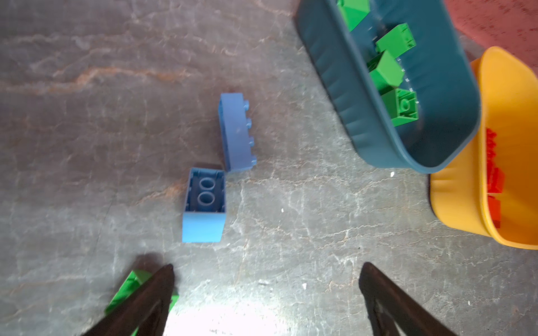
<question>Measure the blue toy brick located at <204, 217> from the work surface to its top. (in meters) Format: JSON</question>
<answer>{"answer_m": 0.039}</answer>
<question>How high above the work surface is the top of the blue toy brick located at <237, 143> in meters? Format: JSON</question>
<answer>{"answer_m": 0.032}</answer>
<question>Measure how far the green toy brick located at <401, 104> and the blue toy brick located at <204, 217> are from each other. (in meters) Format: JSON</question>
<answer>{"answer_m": 0.238}</answer>
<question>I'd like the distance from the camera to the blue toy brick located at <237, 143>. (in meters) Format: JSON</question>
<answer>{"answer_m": 0.163}</answer>
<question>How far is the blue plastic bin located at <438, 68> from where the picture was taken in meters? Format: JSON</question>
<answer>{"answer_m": 0.247}</answer>
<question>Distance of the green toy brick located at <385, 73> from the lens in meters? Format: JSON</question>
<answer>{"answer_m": 0.223}</answer>
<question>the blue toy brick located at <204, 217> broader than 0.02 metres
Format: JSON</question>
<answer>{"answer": true}</answer>
